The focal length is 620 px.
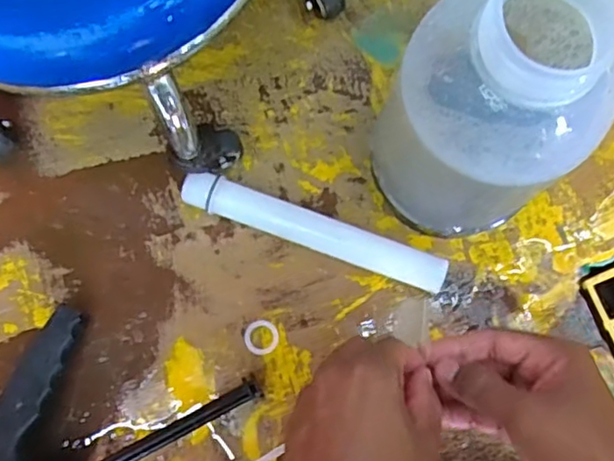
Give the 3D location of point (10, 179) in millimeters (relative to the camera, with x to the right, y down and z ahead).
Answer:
(-246, -43, 517)

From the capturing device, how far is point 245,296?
1.630ft

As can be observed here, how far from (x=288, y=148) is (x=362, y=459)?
301 mm

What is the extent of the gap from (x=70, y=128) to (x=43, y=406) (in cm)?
22.6

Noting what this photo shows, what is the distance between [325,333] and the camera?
49.1 cm

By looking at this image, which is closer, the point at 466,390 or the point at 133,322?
the point at 466,390

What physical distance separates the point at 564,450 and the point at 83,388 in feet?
1.142

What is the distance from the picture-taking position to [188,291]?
0.498m

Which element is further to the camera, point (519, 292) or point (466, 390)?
point (519, 292)

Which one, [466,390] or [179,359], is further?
[179,359]

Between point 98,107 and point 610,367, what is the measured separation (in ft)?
1.541

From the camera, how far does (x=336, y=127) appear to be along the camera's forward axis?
522 millimetres

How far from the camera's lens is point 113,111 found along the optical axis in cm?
52.7

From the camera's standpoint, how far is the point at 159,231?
1.662 feet

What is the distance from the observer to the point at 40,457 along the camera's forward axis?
44.8cm

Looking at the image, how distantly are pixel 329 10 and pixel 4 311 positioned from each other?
0.358 m

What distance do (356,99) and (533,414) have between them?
305 millimetres

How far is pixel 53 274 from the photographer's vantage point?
19.75 inches

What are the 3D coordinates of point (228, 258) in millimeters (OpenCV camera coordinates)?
(-64, 23, 502)

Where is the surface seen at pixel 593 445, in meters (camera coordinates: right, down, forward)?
(0.139, 0.105, 0.299)

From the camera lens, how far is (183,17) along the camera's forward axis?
0.352m
